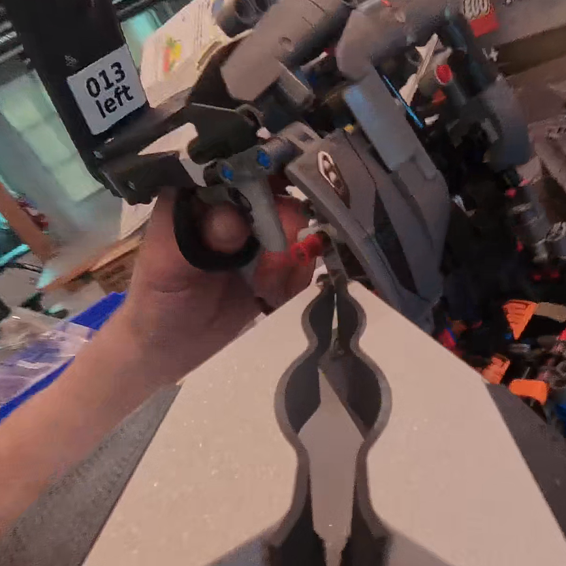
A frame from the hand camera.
> Would pixel (90,442) be more than 10in from the camera in this shot? (yes/no)
Yes.
> Guess how far pixel (239,183) is from the lens. I need it in inches. Digits only.
8.5
> What distance separates pixel (409,202) from the camera (inches)? Digits only.
5.8
> Distance between pixel (90,442) and pixel (277,405) please
I need it in inches. Digits only.
12.0
